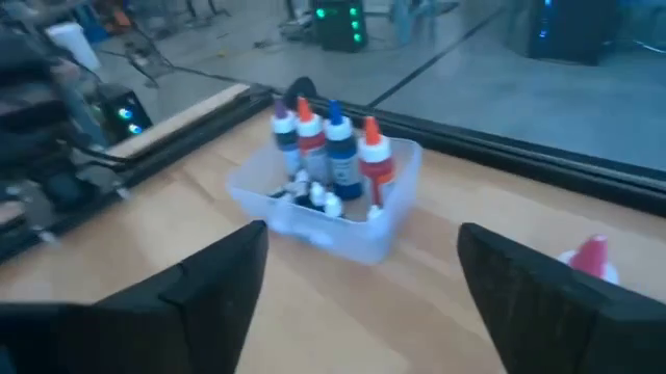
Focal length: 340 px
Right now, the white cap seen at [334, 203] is 234 mm from the gripper tips.
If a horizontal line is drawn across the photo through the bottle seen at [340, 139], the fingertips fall below it.
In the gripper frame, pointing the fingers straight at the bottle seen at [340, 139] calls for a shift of 2 mm to the left and 23 mm down.
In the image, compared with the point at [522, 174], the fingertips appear lower.
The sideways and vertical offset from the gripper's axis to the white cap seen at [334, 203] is 9 mm to the left and 81 mm down.
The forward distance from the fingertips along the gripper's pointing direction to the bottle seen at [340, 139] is 255 mm.
